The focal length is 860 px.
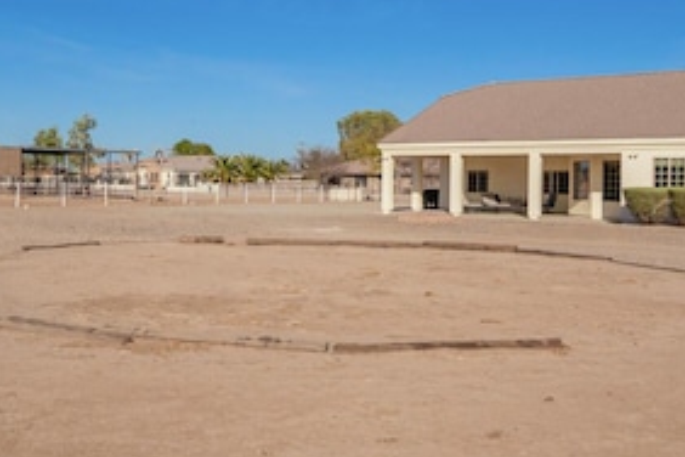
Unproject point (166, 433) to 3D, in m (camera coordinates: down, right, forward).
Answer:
(1.35, -1.16, 5.49)

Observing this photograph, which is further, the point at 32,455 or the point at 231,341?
the point at 231,341

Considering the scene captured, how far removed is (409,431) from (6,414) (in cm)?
279

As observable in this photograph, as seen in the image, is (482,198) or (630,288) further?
(482,198)

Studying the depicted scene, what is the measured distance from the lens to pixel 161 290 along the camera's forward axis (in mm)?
12646

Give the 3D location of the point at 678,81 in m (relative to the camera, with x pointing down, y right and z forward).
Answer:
(-5.95, 13.57, 37.09)

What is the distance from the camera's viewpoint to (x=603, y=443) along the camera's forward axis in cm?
566

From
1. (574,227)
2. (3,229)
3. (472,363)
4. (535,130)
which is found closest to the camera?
(472,363)

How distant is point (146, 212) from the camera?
35.9 m

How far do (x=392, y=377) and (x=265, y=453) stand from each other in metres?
2.34

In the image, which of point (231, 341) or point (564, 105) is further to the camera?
point (564, 105)

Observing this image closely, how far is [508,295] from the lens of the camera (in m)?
13.1

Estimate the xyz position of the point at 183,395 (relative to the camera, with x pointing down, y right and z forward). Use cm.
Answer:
(129, -124, 652)

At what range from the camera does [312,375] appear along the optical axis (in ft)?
24.2

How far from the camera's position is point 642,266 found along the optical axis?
17378mm

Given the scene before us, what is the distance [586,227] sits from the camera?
97.7 feet

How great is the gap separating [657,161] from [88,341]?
1080 inches

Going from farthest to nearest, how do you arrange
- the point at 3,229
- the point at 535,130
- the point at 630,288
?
the point at 535,130, the point at 3,229, the point at 630,288

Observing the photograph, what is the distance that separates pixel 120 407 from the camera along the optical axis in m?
6.09

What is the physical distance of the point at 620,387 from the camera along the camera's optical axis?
23.8 ft

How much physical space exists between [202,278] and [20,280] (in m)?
2.97

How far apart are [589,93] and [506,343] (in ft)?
104

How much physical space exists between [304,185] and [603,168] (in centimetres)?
4381
